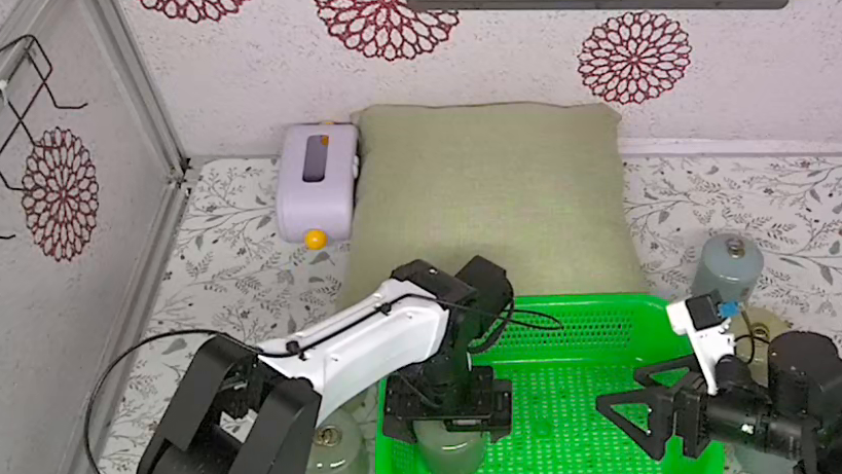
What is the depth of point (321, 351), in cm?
55.0
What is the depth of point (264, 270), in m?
1.101
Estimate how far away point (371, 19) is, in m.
1.095
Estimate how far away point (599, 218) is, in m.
1.008
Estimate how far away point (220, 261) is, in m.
1.118
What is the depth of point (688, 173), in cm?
123.2
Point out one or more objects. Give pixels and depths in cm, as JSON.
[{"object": "lilac toaster toy", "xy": [317, 163], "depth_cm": 110.0}]
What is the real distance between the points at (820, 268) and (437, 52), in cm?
64.3
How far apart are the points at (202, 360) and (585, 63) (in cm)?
80.4
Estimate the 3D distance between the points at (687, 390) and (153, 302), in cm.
77.4
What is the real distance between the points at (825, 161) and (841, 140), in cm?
5.0
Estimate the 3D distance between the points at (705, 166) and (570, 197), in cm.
32.8
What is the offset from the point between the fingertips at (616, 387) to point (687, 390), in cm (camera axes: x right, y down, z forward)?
5.1, -1.5, -9.0
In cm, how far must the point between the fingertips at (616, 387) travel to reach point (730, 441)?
12.7
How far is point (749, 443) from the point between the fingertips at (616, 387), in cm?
14.5
